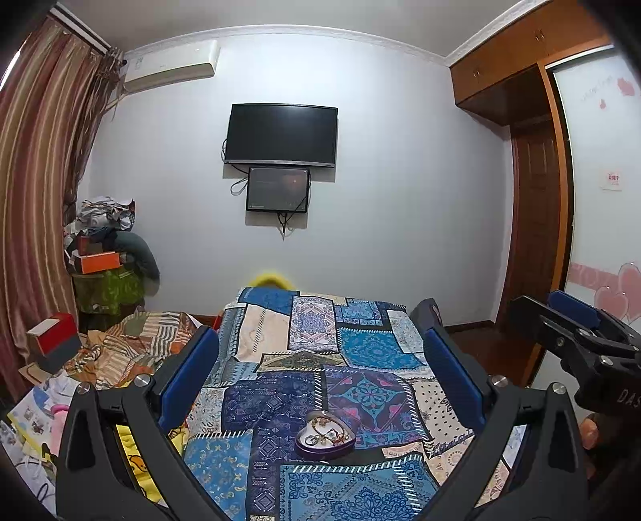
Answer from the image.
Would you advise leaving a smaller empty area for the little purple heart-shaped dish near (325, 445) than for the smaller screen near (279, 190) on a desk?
yes
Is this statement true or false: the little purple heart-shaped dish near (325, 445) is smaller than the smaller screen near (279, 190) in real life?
true
